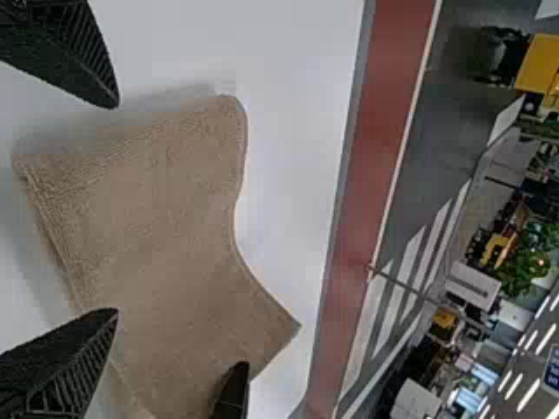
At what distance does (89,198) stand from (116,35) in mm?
113

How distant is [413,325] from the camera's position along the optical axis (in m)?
7.097

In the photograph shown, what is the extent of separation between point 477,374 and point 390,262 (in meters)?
7.548

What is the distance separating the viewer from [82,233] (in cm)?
26.3

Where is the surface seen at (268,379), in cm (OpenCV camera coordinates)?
(-2.1, 31.4, 69.6)

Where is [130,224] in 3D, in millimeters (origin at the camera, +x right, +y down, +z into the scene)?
(-117, 12, 292)

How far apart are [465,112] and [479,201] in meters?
3.682

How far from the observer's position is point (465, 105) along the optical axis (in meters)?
4.248

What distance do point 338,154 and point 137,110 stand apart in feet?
1.077

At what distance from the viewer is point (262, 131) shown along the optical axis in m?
0.411

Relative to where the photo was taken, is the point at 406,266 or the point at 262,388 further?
the point at 406,266

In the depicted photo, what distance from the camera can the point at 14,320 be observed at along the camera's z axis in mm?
275

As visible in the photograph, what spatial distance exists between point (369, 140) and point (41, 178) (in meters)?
2.614

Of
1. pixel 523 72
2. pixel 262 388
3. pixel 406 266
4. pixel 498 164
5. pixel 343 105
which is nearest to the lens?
pixel 343 105

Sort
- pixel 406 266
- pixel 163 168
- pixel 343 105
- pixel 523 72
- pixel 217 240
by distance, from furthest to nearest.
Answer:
pixel 406 266, pixel 523 72, pixel 343 105, pixel 217 240, pixel 163 168

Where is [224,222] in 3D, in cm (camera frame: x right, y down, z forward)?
(-5.6, 1.3, 38.1)

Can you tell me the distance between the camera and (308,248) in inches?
23.72

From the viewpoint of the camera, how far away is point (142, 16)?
0.864 ft

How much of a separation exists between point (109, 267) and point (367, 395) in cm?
703.8

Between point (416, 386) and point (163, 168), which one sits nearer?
point (163, 168)

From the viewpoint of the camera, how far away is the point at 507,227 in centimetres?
985.5

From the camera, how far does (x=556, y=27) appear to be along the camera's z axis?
261.47 inches
